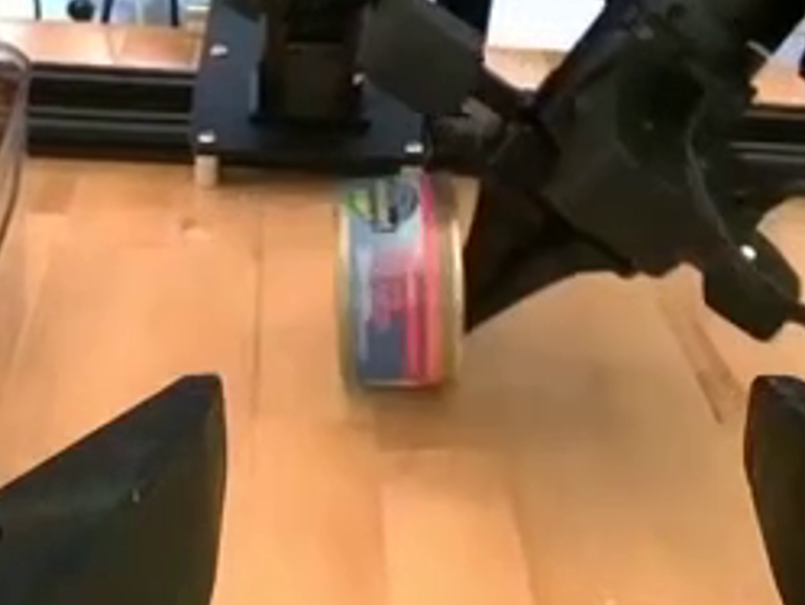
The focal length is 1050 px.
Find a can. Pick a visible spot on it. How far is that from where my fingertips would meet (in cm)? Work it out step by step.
Where the fingertips would meet: pixel (476, 423), depth ≈ 11.0 cm
Can: pixel (396, 283), depth ≈ 40.2 cm
Forward = object depth - fingertip depth = 40.2 - 11.0 = 29.2 cm
Right of the fingertips ≈ -0.4 cm
Down from the fingertips ≈ -0.3 cm
Straight-line distance = sqrt(forward^2 + right^2 + down^2) = sqrt(29.2^2 + (-0.4)^2 + (-0.3)^2) = 29.2 cm
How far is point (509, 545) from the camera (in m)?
0.371
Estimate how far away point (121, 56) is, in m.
0.652
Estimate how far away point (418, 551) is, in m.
0.366
